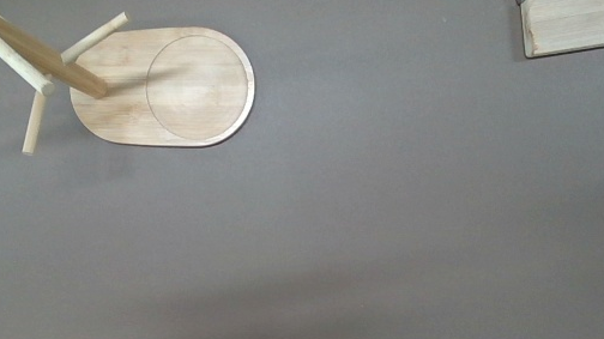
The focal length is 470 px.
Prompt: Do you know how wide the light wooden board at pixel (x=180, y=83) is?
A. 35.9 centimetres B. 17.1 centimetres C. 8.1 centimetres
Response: B. 17.1 centimetres

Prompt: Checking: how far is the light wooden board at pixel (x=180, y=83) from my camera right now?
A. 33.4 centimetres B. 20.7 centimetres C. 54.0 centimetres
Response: C. 54.0 centimetres

